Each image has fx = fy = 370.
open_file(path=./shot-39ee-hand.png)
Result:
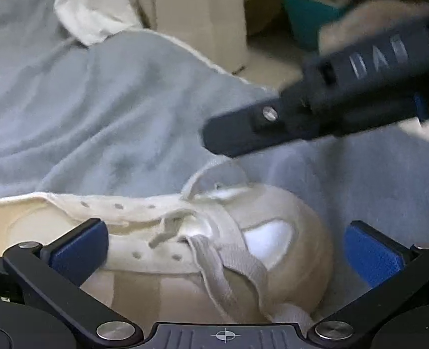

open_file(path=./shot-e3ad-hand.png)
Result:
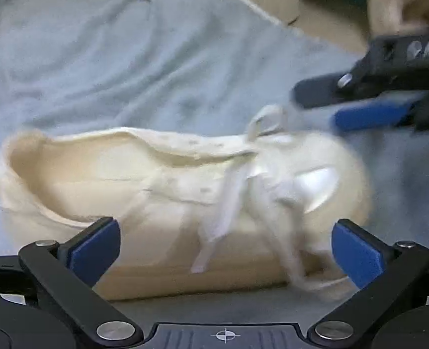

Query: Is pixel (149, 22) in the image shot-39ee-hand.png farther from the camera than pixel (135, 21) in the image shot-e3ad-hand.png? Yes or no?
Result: Yes
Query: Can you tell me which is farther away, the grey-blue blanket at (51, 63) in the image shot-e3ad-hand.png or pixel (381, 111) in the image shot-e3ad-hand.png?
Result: grey-blue blanket at (51, 63) in the image shot-e3ad-hand.png
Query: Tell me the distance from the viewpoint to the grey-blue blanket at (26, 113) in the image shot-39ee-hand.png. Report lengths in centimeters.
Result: 38.0
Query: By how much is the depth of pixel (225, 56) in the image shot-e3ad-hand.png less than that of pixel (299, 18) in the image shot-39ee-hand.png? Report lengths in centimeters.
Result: 33.6
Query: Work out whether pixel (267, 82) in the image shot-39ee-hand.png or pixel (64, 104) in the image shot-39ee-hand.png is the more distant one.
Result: pixel (267, 82) in the image shot-39ee-hand.png
